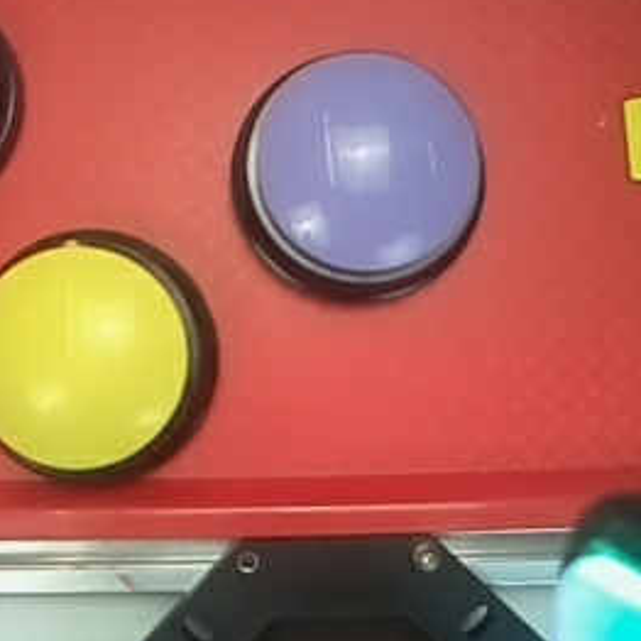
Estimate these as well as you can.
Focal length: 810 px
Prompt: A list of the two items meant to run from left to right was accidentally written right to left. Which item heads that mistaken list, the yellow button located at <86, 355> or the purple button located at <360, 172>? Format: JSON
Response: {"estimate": "the purple button"}

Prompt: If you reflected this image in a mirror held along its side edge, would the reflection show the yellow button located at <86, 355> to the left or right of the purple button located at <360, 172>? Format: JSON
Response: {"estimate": "right"}

